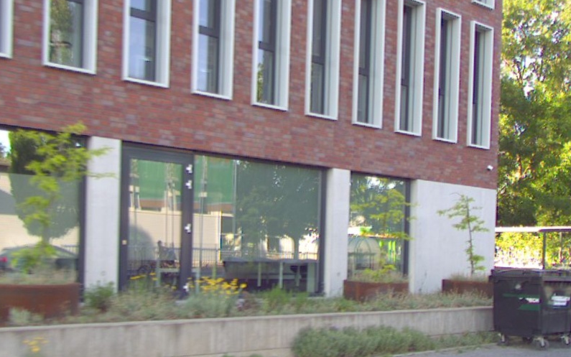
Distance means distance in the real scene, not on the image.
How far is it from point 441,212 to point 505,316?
16.4 feet

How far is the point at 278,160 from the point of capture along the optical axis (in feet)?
46.3

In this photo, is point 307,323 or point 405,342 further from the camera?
point 405,342

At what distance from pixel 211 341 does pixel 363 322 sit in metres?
2.89

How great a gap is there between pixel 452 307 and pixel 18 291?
734 cm

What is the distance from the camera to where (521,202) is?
48.6m

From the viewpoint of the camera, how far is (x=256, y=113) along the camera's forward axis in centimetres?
1359

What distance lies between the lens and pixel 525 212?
48657 mm

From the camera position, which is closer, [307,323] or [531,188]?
[307,323]

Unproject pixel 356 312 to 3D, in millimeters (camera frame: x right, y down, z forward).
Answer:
(1078, 1971, 10781)

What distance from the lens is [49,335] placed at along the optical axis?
7570mm

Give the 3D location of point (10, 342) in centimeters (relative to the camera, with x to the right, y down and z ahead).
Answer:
(-292, 167, 728)

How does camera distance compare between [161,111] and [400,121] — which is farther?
[400,121]

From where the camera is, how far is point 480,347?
11643 millimetres

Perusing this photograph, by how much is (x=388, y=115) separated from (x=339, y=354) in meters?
7.17

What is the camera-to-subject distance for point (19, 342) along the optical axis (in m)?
7.34

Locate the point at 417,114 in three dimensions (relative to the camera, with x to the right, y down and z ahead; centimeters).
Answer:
(298, -136, 1671)

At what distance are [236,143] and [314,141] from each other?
78.8 inches

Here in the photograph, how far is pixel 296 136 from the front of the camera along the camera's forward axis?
46.4 ft

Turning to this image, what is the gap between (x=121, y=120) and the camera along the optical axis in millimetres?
11657

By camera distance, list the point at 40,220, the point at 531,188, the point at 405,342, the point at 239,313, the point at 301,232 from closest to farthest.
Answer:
the point at 40,220
the point at 239,313
the point at 405,342
the point at 301,232
the point at 531,188

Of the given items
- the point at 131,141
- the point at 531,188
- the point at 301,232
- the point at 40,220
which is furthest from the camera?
the point at 531,188

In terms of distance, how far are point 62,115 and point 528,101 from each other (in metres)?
49.4
